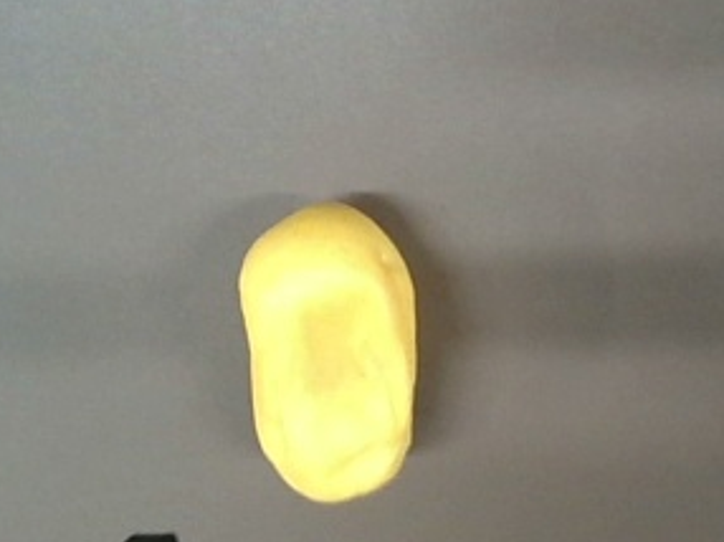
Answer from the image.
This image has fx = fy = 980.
Q1. Checking: how far is the surface at <310, 467> from my camera right now, in inches? No need to be exact. Format: JSON
A1. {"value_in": 11}

Q2. Checking: how far is the surface at <59, 193> from my camera right now, in inches? No need to be exact. Format: JSON
A2. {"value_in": 13}

Q3. Checking: how far is the surface at <191, 538> from my camera right now, in inches? No need to be exact. Format: JSON
A3. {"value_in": 14}

Q4. Checking: how far is the surface at <92, 112> from my camera right now, in inches? No need to be exact. Format: JSON
A4. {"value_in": 13}

Q5. Checking: how far is the surface at <626, 140> from my camera right now, in inches? No need to be exact. Format: JSON
A5. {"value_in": 12}

Q6. Checking: how far is the surface at <87, 168> from my camera right now, in inches? No need to be exact. Format: JSON
A6. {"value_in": 13}

Q7. Find the depth of the surface at <203, 236>. I need it in inches. No need to be exact. Format: JSON
A7. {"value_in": 13}

Q8. What is the true 3D distance from the surface at <59, 193> to the surface at <626, 140>, in inches? No need to be exact. Format: JSON
A8. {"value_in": 7}

